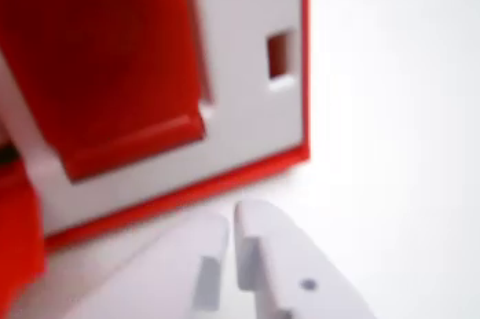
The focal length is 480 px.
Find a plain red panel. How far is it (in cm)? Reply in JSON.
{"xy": [101, 61], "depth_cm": 7.3}
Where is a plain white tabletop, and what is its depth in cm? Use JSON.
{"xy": [465, 61], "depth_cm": 11.1}
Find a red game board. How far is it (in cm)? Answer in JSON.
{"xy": [266, 150], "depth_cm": 9.3}
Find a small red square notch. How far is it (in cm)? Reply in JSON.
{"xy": [279, 54], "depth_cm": 8.2}
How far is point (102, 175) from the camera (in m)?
0.084
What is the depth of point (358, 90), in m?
0.108
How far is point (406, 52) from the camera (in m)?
0.110
